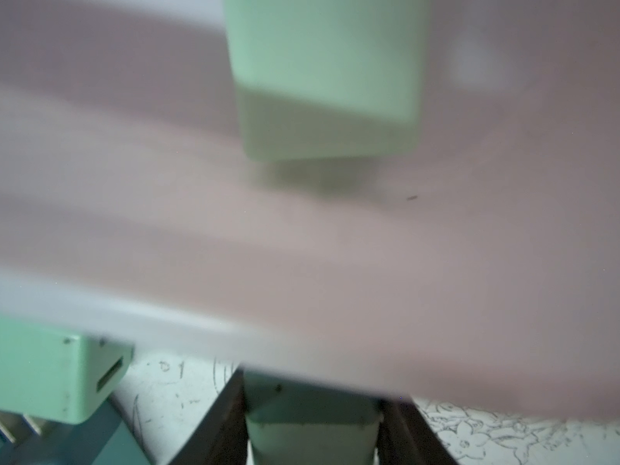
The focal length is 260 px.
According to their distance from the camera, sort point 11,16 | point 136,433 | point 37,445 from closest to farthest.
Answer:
point 11,16
point 37,445
point 136,433

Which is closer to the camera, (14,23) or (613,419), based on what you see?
(14,23)

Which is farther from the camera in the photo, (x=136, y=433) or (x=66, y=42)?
(x=136, y=433)

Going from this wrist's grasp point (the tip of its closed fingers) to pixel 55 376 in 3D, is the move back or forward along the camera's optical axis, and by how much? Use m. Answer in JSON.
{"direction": "back", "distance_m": 0.017}

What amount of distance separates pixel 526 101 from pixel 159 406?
0.567 ft

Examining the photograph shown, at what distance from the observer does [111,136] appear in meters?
0.09

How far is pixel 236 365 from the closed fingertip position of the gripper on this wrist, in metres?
0.03

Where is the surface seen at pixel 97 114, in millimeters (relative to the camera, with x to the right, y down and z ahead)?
(-67, -35, 83)

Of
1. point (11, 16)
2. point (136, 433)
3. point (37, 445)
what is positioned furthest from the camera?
point (136, 433)

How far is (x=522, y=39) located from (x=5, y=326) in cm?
16.5

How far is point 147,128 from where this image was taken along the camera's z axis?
8.3 cm

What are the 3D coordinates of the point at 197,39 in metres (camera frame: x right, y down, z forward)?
(-0.033, -0.053, 0.076)

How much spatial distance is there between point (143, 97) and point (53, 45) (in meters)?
0.03

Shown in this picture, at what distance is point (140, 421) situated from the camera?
117 millimetres

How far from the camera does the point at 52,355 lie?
0.253 ft

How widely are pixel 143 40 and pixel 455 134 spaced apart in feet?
0.32

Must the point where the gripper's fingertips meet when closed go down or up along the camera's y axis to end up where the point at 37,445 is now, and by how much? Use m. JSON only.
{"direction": "down", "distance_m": 0.023}

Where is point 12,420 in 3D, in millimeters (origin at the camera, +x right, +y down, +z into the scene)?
(-114, 67, 103)

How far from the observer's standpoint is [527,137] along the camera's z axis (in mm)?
79

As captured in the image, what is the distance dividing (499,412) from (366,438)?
0.07 metres

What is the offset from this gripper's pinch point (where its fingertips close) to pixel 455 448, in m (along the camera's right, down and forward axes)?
(0.061, 0.038, 0.017)

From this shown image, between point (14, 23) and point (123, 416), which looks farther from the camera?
point (123, 416)

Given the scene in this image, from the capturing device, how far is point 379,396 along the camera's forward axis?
75 millimetres

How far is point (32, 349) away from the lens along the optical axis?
7.6 centimetres

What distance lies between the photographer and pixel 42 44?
7.8cm

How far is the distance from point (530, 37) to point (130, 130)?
0.403 ft

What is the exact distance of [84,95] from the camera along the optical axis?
0.268 ft
